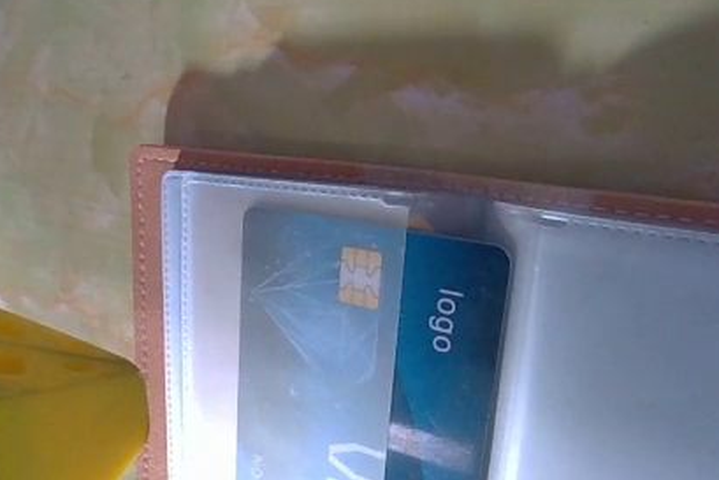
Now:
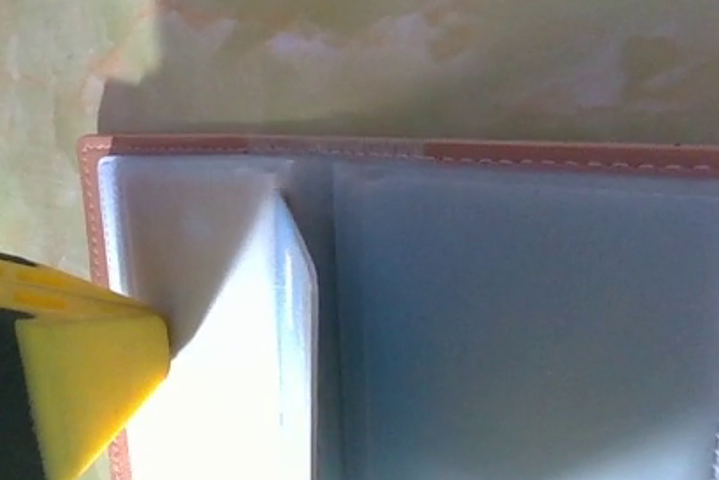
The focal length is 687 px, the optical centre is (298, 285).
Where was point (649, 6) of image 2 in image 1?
out of view
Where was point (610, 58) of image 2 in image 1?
out of view
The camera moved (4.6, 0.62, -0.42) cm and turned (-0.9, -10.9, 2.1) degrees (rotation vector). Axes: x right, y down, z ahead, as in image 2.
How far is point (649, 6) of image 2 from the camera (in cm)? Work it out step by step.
In image 1: out of view, so can't triangulate
Depth ≈ 8.3 cm
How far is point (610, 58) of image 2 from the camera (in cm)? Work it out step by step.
In image 1: out of view, so can't triangulate
Depth ≈ 8.8 cm
